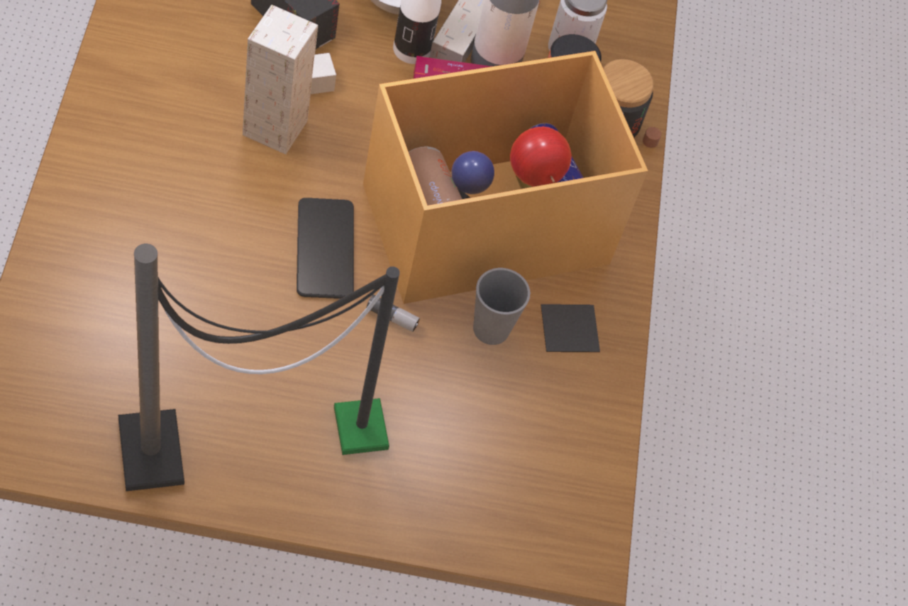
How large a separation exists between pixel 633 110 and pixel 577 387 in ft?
1.396

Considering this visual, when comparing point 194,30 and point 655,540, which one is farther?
point 655,540

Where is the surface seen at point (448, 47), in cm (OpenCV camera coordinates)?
(-0.8, -37.2, 242.0)

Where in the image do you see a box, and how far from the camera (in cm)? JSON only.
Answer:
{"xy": [279, 79], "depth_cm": 219.4}

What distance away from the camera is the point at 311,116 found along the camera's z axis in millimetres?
2363

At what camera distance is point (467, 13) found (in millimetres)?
2459

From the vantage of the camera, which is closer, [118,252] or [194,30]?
[118,252]

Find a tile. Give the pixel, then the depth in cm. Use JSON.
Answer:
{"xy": [569, 328], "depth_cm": 223.5}

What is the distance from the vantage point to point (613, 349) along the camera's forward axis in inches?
87.80

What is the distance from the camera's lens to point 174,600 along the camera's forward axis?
269.3 cm

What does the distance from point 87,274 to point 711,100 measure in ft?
5.391

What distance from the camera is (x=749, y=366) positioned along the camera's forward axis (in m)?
3.087

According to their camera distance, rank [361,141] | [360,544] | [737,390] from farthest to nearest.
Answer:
[737,390], [361,141], [360,544]

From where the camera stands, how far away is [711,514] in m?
2.914

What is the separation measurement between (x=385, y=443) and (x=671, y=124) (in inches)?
58.33

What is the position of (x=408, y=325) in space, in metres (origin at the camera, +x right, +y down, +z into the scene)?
(-0.060, 0.029, 2.186)

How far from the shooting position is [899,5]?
363.6 centimetres

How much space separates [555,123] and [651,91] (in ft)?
0.489

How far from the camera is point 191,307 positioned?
7.124 feet
